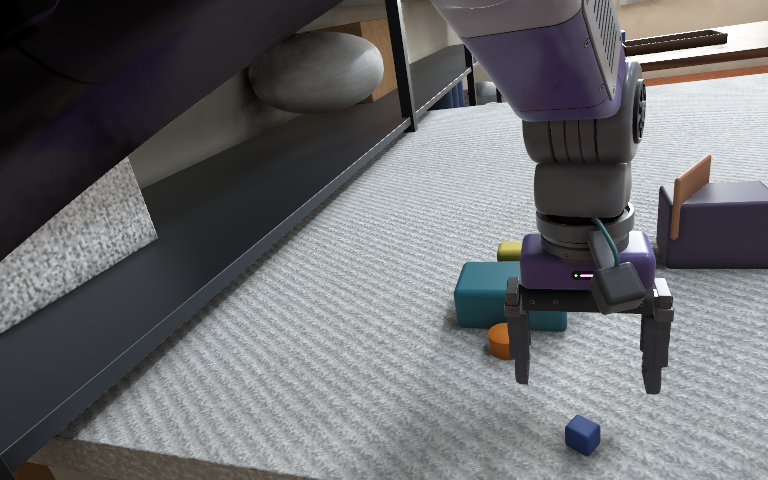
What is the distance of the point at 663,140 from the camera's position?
4.203 feet

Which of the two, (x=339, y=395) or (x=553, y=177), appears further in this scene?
(x=339, y=395)

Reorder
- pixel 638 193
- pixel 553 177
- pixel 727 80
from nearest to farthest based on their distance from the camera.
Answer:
pixel 553 177 < pixel 638 193 < pixel 727 80

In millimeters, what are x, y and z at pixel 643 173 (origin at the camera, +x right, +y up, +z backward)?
(570, 146, -1087)

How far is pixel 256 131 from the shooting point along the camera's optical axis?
206.5cm

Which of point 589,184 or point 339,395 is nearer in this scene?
point 589,184

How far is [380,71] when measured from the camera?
6.186 ft

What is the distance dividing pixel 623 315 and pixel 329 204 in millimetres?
780

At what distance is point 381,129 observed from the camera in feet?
5.691

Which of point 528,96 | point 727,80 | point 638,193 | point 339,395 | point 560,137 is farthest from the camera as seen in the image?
point 727,80

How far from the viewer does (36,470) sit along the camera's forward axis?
0.785 m

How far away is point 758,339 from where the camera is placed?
55.5 cm

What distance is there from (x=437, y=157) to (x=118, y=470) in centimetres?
114.8

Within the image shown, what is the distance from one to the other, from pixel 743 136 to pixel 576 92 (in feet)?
4.051

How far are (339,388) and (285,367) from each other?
95 mm

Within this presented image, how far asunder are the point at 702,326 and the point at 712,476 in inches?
8.88

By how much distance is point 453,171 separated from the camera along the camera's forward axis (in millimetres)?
1334

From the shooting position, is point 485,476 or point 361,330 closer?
point 485,476

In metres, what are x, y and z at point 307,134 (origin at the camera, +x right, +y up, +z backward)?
(-0.291, 0.401, -1.884)

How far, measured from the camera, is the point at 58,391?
584 mm

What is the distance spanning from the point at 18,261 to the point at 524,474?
0.782 m

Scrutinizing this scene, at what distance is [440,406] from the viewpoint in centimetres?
54.1

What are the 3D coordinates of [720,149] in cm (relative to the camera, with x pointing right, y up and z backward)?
(78.0, 21.0, -114.8)
